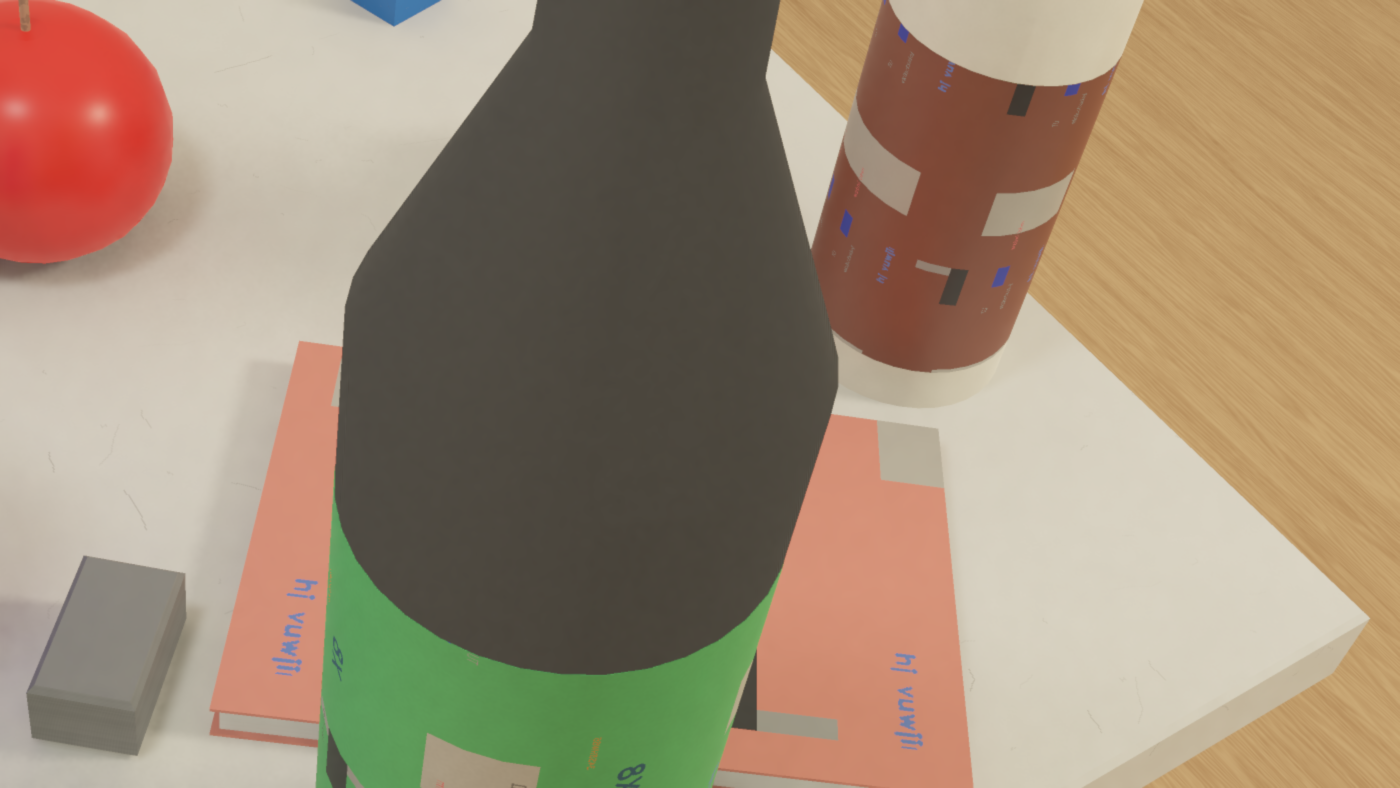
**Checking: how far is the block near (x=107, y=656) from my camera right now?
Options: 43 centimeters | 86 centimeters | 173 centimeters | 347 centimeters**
43 centimeters

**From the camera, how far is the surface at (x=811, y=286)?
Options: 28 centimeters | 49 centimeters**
28 centimeters

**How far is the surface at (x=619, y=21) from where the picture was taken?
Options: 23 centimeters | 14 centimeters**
23 centimeters

